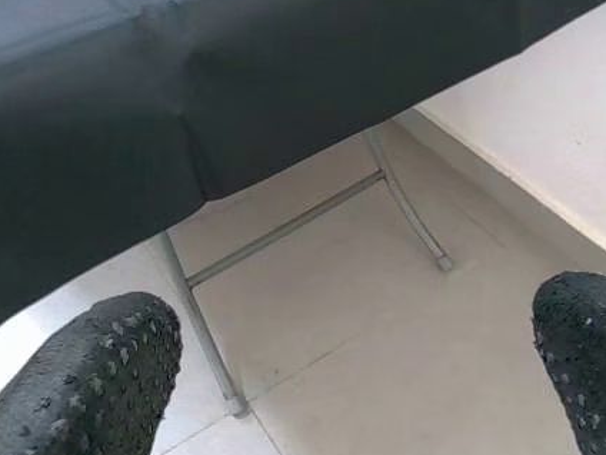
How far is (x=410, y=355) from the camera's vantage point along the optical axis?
2.880ft

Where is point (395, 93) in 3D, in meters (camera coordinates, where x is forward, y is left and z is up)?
(0.334, -0.053, 0.076)

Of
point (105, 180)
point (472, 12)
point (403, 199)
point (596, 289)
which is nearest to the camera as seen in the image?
point (596, 289)

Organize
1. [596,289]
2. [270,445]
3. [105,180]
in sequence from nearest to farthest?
1. [596,289]
2. [105,180]
3. [270,445]

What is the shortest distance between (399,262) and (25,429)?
94.4cm

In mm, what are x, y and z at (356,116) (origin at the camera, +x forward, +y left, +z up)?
(327, -30, 61)

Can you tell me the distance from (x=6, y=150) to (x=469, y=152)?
0.947 m

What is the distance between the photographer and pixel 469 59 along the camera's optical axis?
0.355 meters

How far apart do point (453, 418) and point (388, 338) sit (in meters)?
0.155

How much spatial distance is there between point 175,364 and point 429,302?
2.840 ft

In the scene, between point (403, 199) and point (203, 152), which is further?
point (403, 199)

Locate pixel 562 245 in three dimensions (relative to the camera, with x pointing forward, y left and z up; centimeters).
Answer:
(98.7, -44.6, -3.1)

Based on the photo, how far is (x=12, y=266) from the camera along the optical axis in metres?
0.264

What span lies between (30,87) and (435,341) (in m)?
0.755

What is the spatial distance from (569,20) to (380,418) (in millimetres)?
604

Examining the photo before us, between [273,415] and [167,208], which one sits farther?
[273,415]

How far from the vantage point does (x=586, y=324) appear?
8.1 cm

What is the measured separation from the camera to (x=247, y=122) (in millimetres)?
290

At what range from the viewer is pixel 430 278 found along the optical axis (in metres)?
0.959

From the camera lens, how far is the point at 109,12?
0.262m

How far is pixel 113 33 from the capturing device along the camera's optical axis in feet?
0.838

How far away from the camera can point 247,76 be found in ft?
0.918

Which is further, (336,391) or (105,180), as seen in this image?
(336,391)
